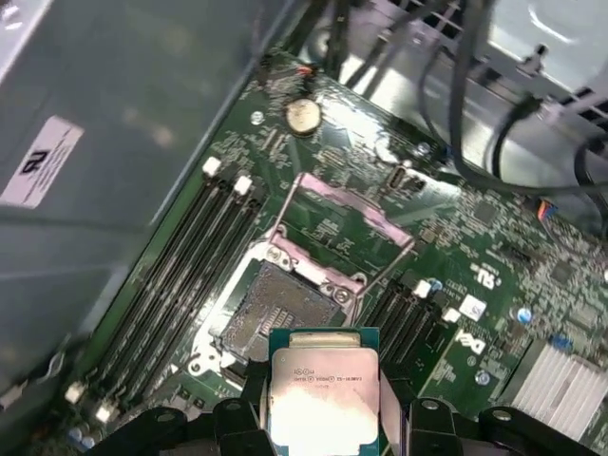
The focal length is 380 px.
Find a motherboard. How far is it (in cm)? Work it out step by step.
Pixel: (321, 213)
Edges: (144, 249), (601, 254)
Apparent size = √((601 − 144)² + (254 − 249)²) = 457 px
Actual size ≈ 27.5 cm
Distance = focal length × actual size / apparent size = 380 × 27.5 / 457 = 22.9 cm
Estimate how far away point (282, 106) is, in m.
0.227
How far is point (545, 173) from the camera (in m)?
0.239
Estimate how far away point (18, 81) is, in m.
0.088
